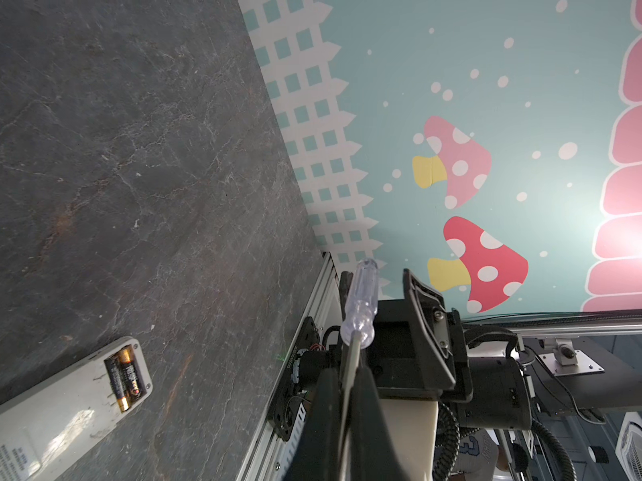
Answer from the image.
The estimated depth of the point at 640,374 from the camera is 561 millimetres.
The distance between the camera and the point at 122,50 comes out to 283 millimetres.
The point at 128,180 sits 273 millimetres from the camera.
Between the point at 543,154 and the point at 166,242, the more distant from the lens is the point at 543,154.
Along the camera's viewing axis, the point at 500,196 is 558 millimetres out.
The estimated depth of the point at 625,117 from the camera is 433 millimetres.
